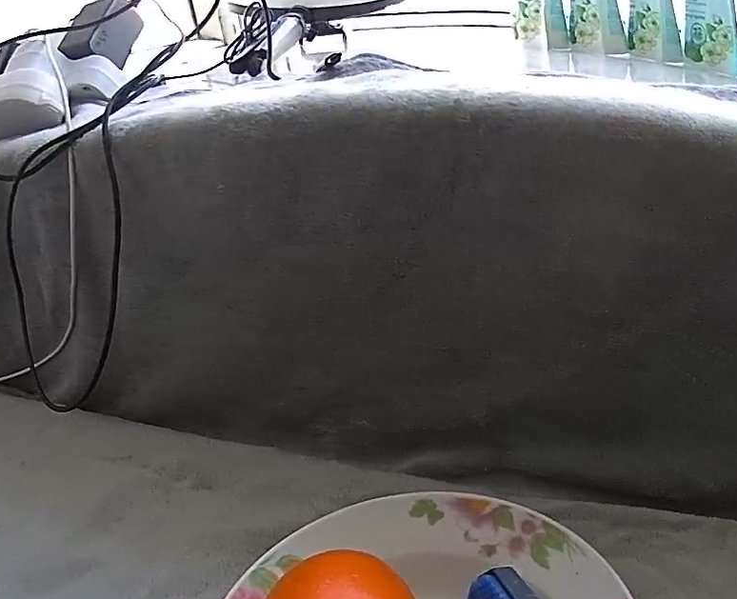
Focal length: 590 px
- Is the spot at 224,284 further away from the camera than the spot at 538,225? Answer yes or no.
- Yes.
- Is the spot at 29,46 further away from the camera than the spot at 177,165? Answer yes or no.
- Yes.
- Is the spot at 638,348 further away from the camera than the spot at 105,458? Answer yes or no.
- No.
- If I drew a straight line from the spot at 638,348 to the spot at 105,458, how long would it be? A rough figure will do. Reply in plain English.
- Measured point to point, the spot at 638,348 and the spot at 105,458 are 31 centimetres apart.
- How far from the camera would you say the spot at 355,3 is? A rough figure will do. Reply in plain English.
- The camera sees the spot at 355,3 at a depth of 65 centimetres.
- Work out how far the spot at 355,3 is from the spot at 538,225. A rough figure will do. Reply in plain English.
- The distance from the spot at 355,3 to the spot at 538,225 is 52 centimetres.
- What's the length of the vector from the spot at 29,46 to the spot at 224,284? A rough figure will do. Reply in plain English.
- The direct distance between the spot at 29,46 and the spot at 224,284 works out to 24 centimetres.
